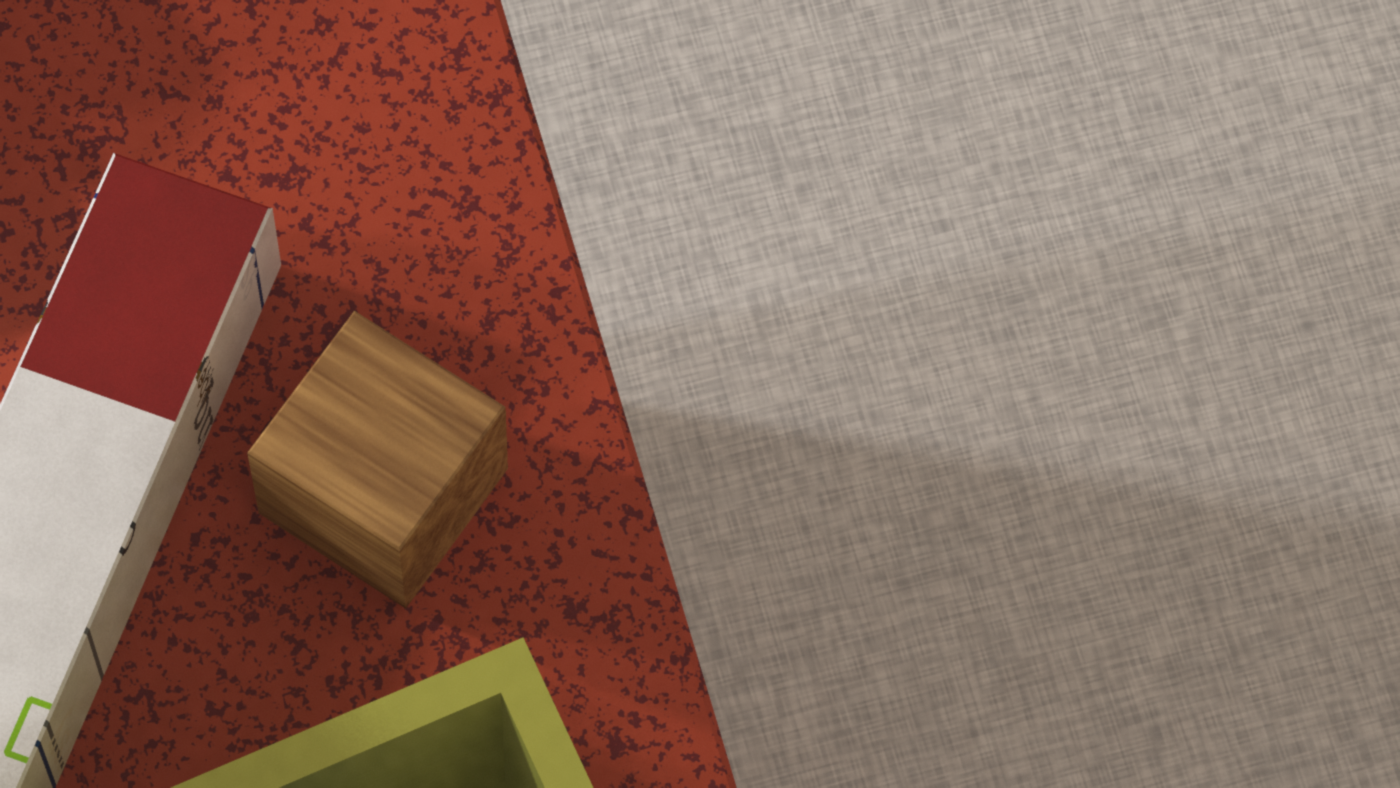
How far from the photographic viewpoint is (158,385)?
113.0cm

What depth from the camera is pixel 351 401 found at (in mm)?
1123

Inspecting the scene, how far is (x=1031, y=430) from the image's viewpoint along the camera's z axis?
213.0 cm

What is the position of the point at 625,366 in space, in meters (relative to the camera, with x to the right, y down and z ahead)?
(-0.034, -0.013, 2.136)

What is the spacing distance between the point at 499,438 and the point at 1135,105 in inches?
43.04

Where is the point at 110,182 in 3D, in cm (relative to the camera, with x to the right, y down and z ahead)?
(-14.5, -5.2, 114.9)

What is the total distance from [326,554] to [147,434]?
5.8 centimetres

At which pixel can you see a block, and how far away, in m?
(379, 459), 1.117 m

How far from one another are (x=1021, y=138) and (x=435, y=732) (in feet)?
3.768

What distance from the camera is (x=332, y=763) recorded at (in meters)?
1.058

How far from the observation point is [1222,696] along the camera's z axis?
208.7 centimetres

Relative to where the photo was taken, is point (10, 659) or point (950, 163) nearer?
point (10, 659)

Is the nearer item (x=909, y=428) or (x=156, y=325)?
(x=156, y=325)

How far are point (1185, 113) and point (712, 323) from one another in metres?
0.247

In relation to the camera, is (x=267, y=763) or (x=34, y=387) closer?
(x=267, y=763)

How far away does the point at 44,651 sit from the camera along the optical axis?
3.624ft

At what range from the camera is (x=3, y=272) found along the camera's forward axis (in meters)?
1.180

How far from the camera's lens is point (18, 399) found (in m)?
1.127
